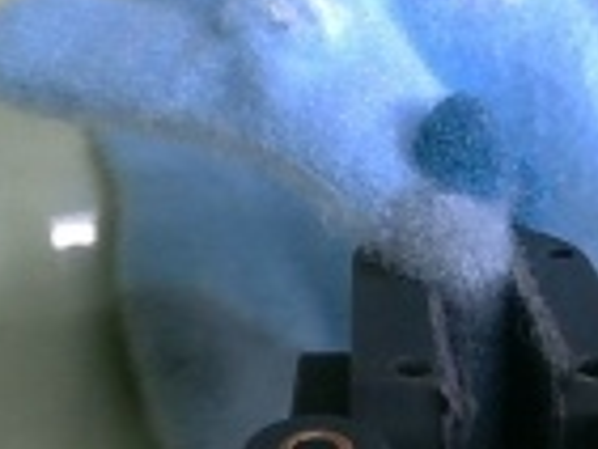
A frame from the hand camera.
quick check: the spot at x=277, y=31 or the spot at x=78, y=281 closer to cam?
spot at x=277, y=31
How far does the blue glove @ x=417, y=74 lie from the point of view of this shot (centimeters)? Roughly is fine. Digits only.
10
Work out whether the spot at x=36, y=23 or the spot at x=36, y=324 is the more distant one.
spot at x=36, y=324
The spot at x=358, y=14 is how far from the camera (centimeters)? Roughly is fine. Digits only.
10
